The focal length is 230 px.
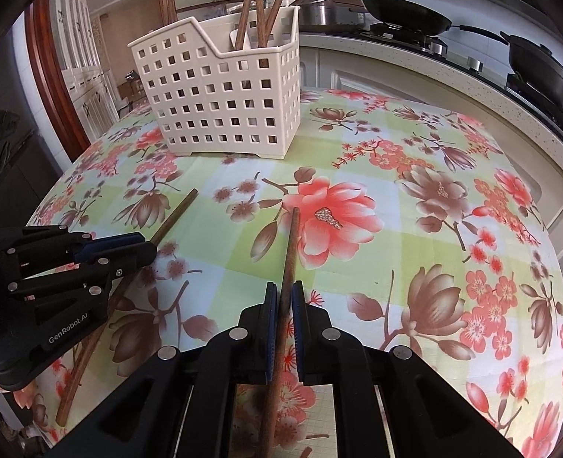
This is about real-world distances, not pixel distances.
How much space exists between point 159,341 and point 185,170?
17.0 centimetres

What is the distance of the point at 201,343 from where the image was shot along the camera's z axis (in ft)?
0.378

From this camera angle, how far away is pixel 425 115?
0.956ft

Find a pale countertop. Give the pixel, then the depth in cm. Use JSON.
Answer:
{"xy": [429, 73], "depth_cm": 29.9}

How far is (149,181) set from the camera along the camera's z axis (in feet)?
0.715

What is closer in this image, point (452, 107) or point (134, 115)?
point (452, 107)

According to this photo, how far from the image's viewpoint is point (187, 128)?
0.675ft

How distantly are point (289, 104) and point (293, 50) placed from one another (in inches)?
2.11

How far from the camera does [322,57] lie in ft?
1.751

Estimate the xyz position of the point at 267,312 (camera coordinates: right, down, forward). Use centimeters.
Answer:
(-0.6, 3.5, 9.1)

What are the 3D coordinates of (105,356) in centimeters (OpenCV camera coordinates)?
(-12.4, 8.8, 10.5)

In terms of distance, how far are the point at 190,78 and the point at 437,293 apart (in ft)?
0.837

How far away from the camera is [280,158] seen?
214mm

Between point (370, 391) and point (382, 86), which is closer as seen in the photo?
point (370, 391)

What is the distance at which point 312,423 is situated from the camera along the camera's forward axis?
0.084 meters

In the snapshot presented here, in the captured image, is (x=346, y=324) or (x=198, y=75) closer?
(x=346, y=324)

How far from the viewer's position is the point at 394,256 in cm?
14.2

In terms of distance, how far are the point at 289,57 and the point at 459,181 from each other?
0.209 m
